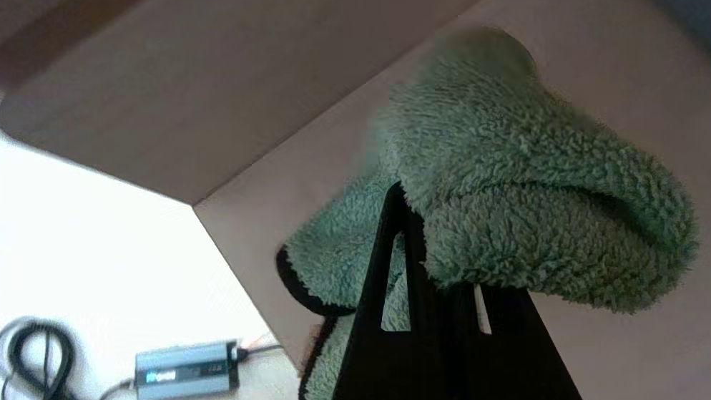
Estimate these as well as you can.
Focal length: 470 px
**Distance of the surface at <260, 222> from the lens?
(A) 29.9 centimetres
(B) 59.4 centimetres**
(A) 29.9 centimetres

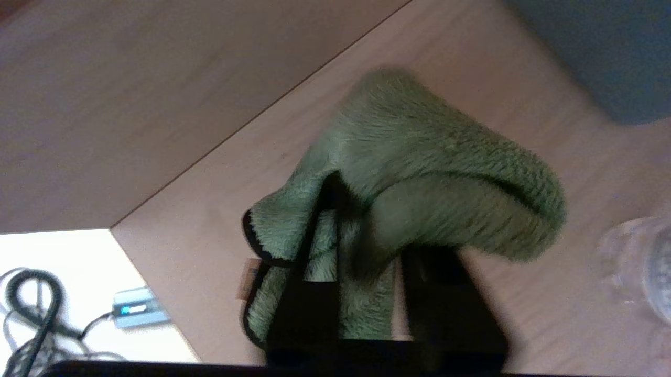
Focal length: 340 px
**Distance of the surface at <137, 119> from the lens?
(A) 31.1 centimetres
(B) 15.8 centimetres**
(B) 15.8 centimetres

